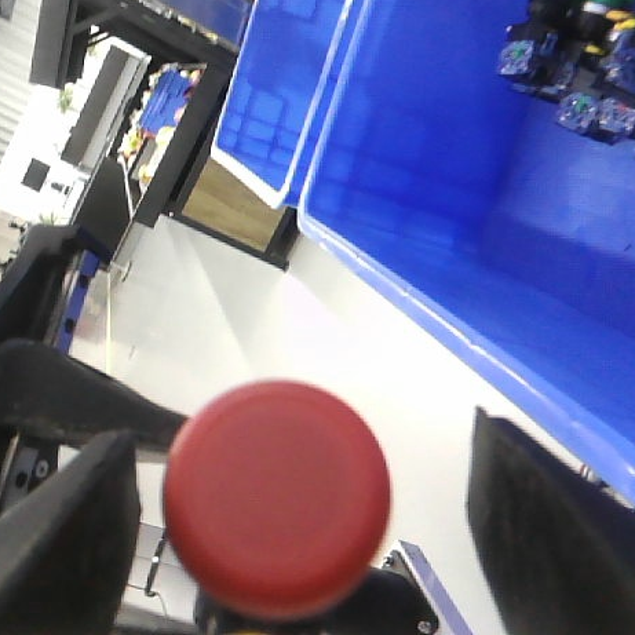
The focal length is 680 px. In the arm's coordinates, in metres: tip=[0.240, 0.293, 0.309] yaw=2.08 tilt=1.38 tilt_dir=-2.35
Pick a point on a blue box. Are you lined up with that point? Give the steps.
Blue box: at (566, 262)
Going straight down, the gripper lands at: (306, 474)
Offset right in the image ≈ -0.056 m (measured parallel to the ground, though from here the point appears right of the landing spot)
Offset up in the image ≈ 0.307 m
Image right, in the arm's axes = (cos(yaw), sin(yaw)) = (cos(2.08), sin(2.08)) = (-0.487, 0.873)
Image up, in the arm's axes = (-sin(yaw), cos(yaw)) = (-0.873, -0.487)
Move = offset right · image right + offset up · image up = -0.056 · (-0.487, 0.873) + 0.307 · (-0.873, -0.487) = (-0.241, -0.198) m
New position = tip + move = (0.240, 0.293) + (-0.241, -0.198) = (-0.001, 0.095) m
Distance to move = √((-0.241)² + (-0.198)²) = 0.312 m
Lined up (within 0.02 m)? 0.312 ≥ 0.02, so no
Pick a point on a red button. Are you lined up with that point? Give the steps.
Red button: at (280, 491)
Going straight down, the gripper lands at: (306, 474)
Offset right in the image ≈ 0.002 m
Offset up in the image ≈ -0.007 m
Image right, in the arm's axes = (cos(yaw), sin(yaw)) = (cos(2.08), sin(2.08)) = (-0.487, 0.873)
Image up, in the arm's axes = (-sin(yaw), cos(yaw)) = (-0.873, -0.487)
Move = offset right · image right + offset up · image up = 0.002 · (-0.487, 0.873) + (-0.007) · (-0.873, -0.487) = (0.005, 0.005) m
New position = tip + move = (0.240, 0.293) + (0.005, 0.005) = (0.245, 0.298) m
Distance to move = √(0.005² + 0.005²) = 0.007 m
Lined up (within 0.02 m)? 0.007 < 0.02, so yes
